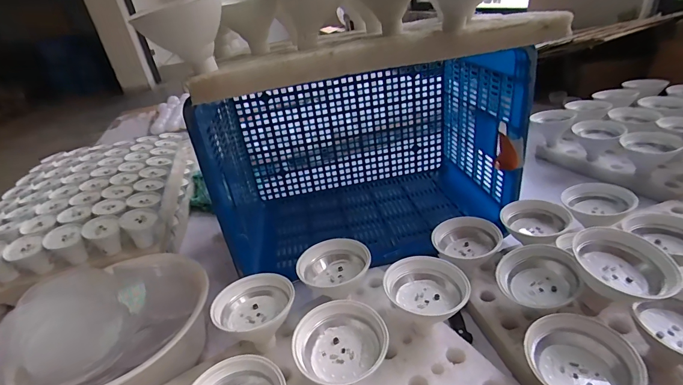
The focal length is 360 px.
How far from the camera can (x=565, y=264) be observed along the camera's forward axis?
0.534 metres

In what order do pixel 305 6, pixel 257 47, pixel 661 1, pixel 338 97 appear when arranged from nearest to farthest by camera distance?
pixel 305 6 → pixel 257 47 → pixel 338 97 → pixel 661 1

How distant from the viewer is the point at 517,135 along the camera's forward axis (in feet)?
2.167

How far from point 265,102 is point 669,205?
0.904 metres

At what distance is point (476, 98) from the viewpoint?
2.622 feet

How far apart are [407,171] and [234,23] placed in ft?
2.111

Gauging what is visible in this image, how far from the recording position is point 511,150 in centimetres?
67.1

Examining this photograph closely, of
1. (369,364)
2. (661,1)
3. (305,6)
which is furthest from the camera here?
(661,1)

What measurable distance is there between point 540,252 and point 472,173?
13.95 inches

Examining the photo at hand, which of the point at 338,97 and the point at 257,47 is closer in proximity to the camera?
the point at 257,47

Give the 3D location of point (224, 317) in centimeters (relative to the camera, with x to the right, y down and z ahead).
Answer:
(-16.3, 17.4, 49.5)

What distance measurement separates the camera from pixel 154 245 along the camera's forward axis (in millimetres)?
717

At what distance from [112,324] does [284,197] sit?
1.911ft

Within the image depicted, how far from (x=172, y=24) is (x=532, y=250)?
0.599 metres

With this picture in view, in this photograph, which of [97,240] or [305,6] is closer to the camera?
[305,6]

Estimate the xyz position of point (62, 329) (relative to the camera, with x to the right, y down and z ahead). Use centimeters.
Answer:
(-36.8, 18.1, 46.8)

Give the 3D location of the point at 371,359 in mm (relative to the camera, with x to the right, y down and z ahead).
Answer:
(36, 204, 434)

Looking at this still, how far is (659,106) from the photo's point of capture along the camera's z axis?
3.167 ft

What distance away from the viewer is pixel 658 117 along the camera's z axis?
90.6 cm

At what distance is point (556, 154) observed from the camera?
1002 mm

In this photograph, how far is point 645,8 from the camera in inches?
53.51

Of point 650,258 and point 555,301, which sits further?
point 555,301

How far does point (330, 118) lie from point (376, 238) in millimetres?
344
